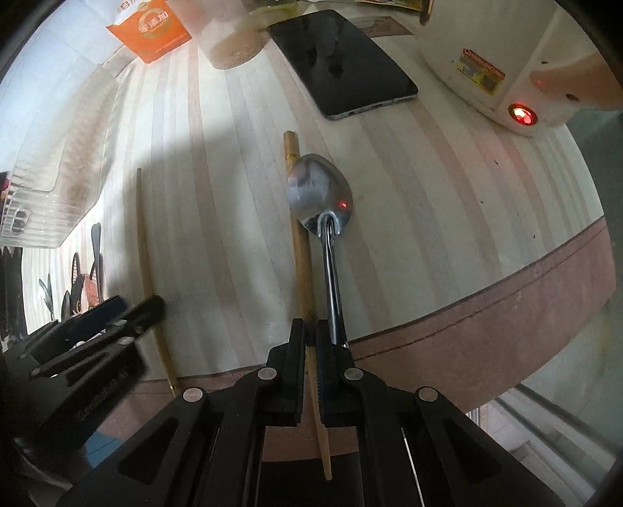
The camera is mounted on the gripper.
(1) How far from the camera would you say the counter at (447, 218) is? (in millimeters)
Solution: The distance between the lens and the counter at (447, 218) is 118 millimeters.
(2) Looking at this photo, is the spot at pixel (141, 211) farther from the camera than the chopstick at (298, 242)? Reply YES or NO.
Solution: YES
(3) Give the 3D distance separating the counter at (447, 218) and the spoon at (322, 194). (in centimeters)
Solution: From the counter at (447, 218) to the spoon at (322, 194) it is 7.1 centimeters.
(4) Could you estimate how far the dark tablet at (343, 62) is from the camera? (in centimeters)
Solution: The distance between the lens and the dark tablet at (343, 62) is 12.8 centimeters.
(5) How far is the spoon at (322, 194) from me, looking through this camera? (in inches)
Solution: From the viewpoint of this photo, the spoon at (322, 194) is 4.6 inches away.
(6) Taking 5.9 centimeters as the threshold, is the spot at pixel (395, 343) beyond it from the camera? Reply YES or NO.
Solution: YES
